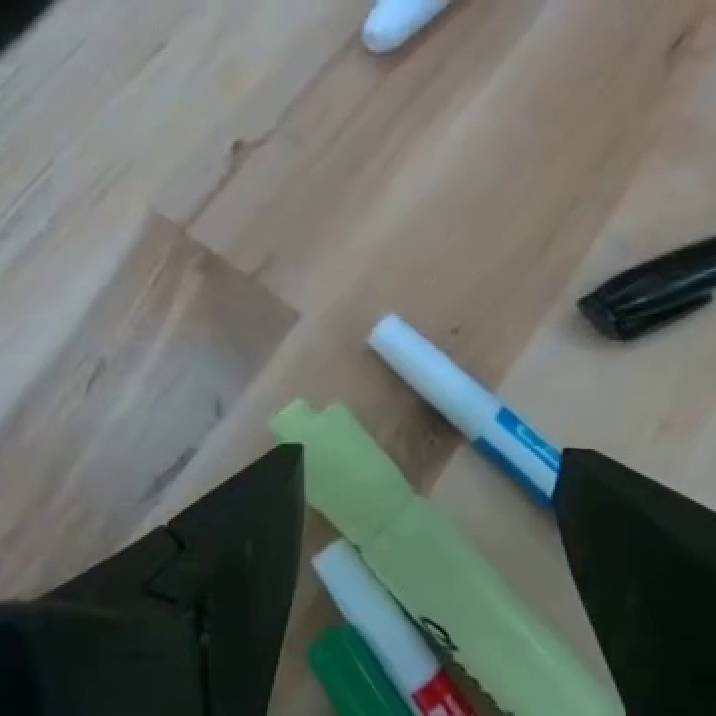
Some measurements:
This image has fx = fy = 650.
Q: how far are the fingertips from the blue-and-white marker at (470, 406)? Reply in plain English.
The separation between the fingertips and the blue-and-white marker at (470, 406) measures 1.0 inches.

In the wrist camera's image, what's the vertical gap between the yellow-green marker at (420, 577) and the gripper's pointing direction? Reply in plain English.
Looking through the wrist camera, the vertical separation between the gripper's forward line and the yellow-green marker at (420, 577) is 1.0 inches down.

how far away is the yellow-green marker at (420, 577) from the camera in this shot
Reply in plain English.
The yellow-green marker at (420, 577) sits 4.8 inches from the camera.

